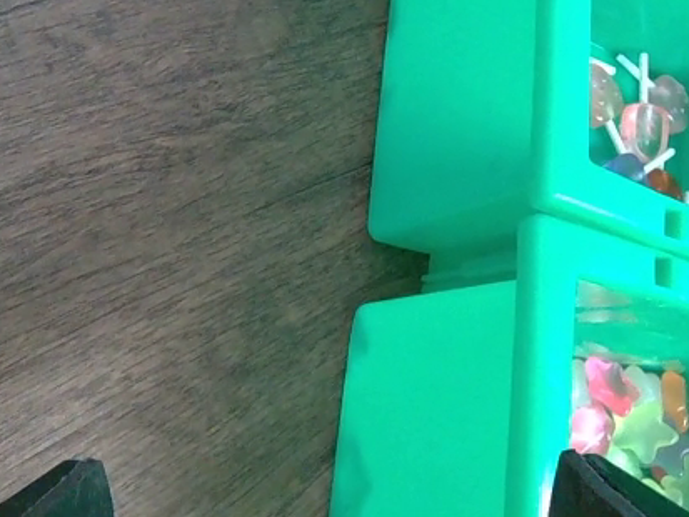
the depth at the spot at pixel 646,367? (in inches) Its depth is about 9.0in.
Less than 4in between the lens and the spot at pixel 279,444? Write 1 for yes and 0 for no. 0
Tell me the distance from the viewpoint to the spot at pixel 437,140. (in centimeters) About 15.9cm from the camera.
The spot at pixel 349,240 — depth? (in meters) Estimated at 0.189m.
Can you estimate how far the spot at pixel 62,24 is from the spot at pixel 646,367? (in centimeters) Around 21.1cm.
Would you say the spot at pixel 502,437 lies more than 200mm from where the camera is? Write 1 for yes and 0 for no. 0
